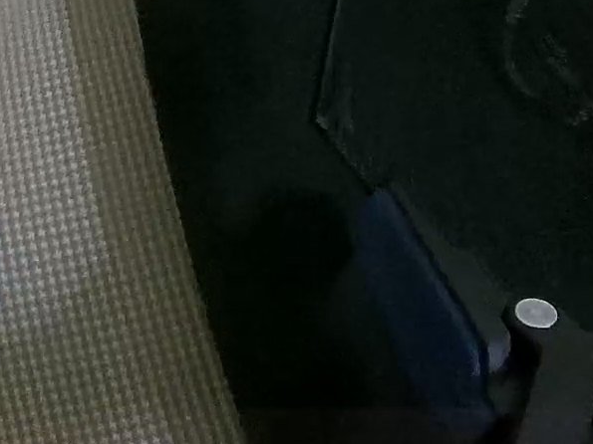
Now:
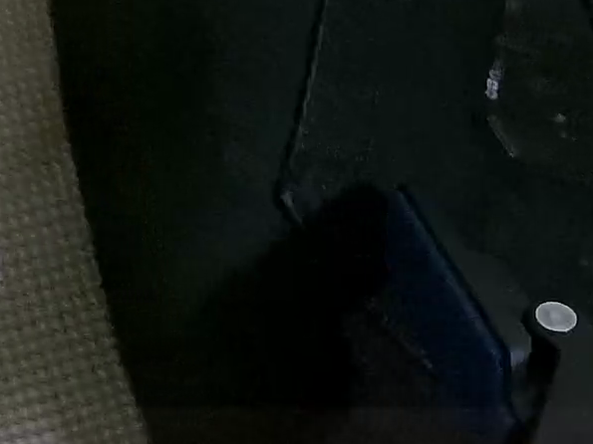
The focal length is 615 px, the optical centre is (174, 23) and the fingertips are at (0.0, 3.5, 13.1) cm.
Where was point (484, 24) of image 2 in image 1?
out of view
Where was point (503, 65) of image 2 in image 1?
[517, 34]
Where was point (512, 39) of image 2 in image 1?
[525, 10]
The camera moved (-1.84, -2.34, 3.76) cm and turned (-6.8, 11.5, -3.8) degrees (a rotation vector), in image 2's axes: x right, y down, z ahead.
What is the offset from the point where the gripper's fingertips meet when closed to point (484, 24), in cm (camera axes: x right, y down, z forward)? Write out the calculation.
Same point in image 1: out of view, so can't triangulate
Depth by eye ≈ 14.4 cm
Right of the camera ≈ 8.0 cm
Down from the camera ≈ 0.0 cm
From the fingertips = (right, down, depth) - fingertips = (8.0, 0.0, 14.4) - (0.0, 3.5, 13.1) = (8.0, -3.5, 1.3) cm
Would closing now pinch that exact spot? no
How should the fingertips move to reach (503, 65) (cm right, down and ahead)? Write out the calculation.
Same point in image 1: (517, 34)
Lens distortion: noticeable, but triangulation still works here
Corrected for the turn = (517, 34) rotated by (6.8, -11.5, 3.8) degrees = (371, -20)
Disparity in x = 371 - 503 = -132 px
Pixels from centre = 371 - 174 = 197 px
Depth = (focal length * move right - pixels from centre * move ahead) / disparity = (615 * (-1.84) - 197 * 3.76) / (-132) = (-1131.6 - 740.72) / (-132) = -1872.32 / (-132) = 14.2 cm
Right of the camera ≈ 8.5 cm
Down from the camera ≈ 1.1 cm
From the fingertips = (right, down, depth) - fingertips = (8.5, 1.1, 14.2) - (0.0, 3.5, 13.1) = (8.5, -2.4, 1.1) cm
Would closing now pinch that exact spot? no
